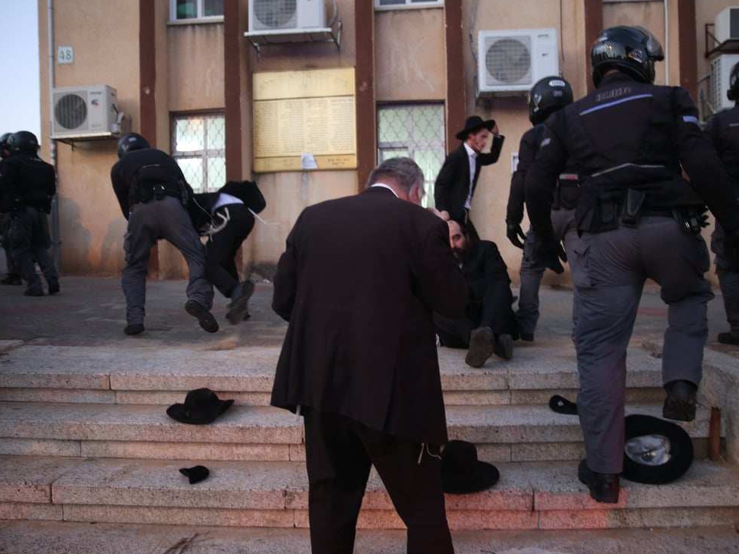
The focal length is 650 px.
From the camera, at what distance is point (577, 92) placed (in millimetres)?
9737

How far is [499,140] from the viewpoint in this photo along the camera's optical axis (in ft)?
19.9

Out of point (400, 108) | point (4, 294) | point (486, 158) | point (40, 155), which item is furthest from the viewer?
point (40, 155)

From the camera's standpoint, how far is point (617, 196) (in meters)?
3.01

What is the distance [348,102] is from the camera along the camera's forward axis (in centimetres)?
1009

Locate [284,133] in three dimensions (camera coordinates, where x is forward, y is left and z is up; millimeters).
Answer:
(10280, 1334, 2249)

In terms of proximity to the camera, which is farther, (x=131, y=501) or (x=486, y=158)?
(x=486, y=158)

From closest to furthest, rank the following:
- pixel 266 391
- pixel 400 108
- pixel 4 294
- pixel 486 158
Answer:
1. pixel 266 391
2. pixel 486 158
3. pixel 4 294
4. pixel 400 108

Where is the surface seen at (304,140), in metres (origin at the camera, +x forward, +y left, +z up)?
(10.22, 1.02, 2.14)

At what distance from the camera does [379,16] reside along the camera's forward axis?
10.1m

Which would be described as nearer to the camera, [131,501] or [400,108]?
[131,501]

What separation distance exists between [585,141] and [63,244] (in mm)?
9742

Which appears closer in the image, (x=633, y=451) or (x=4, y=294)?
(x=633, y=451)

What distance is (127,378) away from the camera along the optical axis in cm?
417

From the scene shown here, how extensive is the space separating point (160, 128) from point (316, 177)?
2.58 metres

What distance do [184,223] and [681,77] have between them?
304 inches

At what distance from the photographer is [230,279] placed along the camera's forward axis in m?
5.85

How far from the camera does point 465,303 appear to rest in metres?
2.55

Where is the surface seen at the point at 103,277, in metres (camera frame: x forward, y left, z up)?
(10.62, 4.28, 0.00)

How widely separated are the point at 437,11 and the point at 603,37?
7346mm

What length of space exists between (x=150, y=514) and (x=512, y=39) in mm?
8249

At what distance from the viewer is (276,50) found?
10304 millimetres

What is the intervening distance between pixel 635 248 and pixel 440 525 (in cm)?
154
